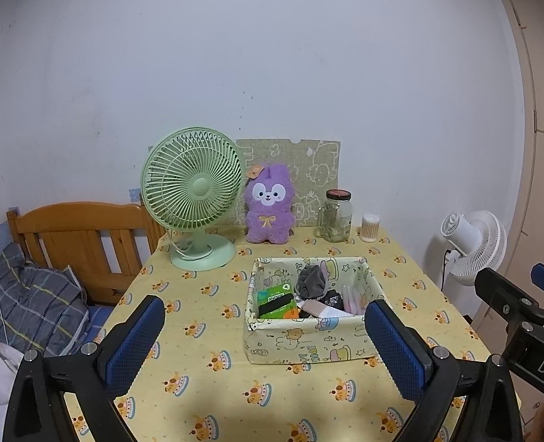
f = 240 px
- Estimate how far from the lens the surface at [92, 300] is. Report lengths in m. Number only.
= 0.817
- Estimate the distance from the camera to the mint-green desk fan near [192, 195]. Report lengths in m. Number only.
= 0.438
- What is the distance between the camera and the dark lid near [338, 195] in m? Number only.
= 0.639
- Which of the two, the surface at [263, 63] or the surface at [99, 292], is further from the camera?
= surface at [99, 292]
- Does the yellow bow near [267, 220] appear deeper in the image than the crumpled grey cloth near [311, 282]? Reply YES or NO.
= YES.
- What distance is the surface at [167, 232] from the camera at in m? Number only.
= 0.733
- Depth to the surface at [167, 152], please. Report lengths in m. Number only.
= 0.400
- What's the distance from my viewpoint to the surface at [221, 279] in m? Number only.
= 0.520
